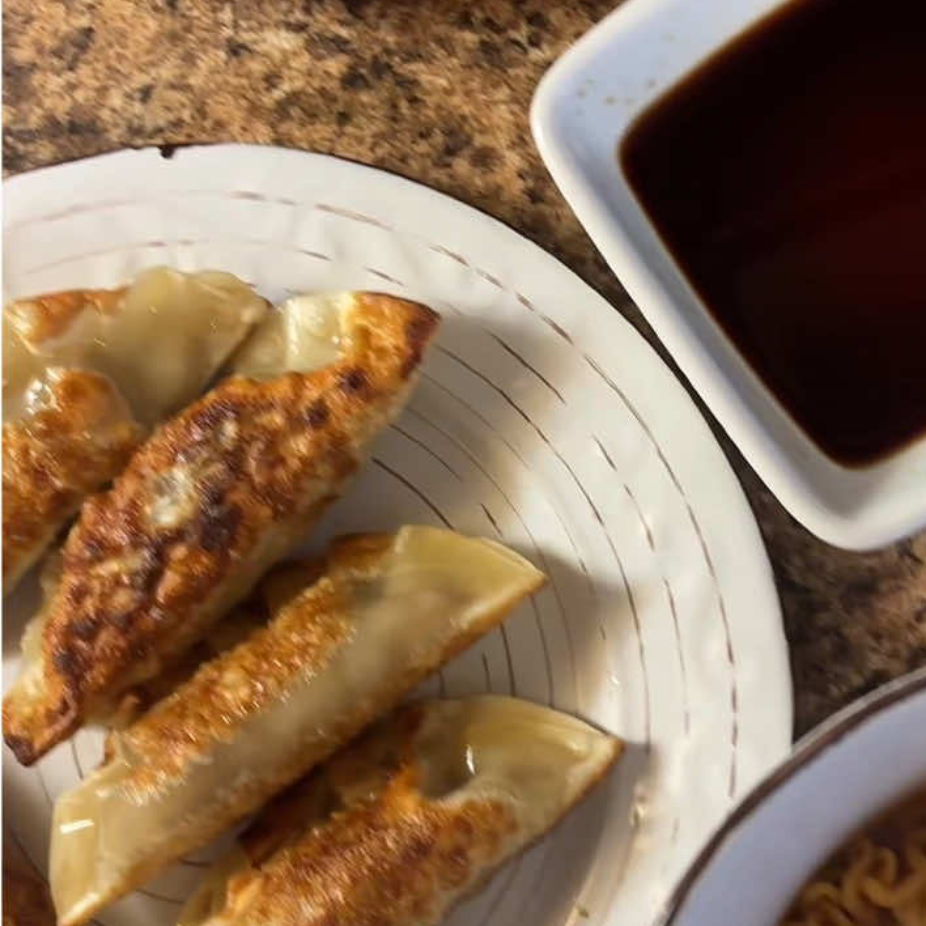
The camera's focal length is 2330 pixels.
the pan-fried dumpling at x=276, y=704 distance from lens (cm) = 32.1
